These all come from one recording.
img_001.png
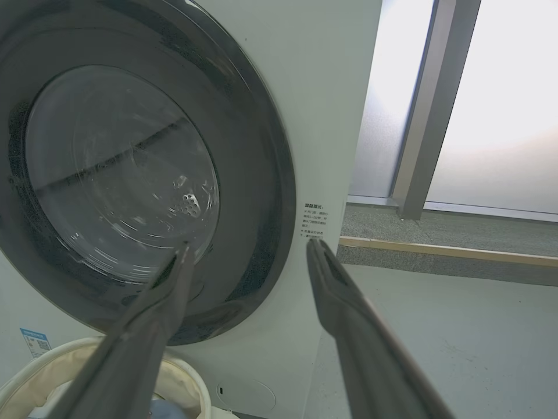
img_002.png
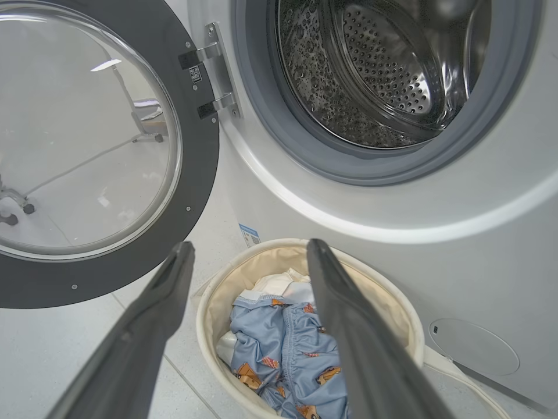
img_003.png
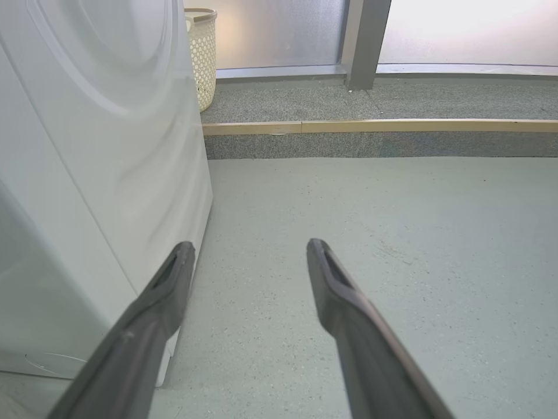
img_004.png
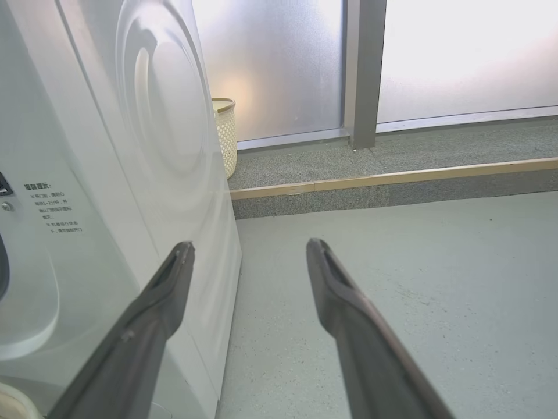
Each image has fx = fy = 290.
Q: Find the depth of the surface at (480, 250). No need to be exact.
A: 796mm.
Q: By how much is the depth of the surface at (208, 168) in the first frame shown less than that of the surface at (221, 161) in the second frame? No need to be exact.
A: 216mm.
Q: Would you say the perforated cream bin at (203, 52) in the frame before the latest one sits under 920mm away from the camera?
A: Yes.
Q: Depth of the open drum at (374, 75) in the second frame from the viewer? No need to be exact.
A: 606mm.
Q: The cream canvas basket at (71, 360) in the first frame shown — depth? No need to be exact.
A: 443mm.
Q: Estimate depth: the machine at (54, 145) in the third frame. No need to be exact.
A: 184mm.
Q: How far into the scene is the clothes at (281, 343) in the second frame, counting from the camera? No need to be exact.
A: 375mm.
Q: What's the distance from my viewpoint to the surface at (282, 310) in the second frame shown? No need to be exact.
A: 416mm.
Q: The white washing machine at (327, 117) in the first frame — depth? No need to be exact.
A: 326mm.
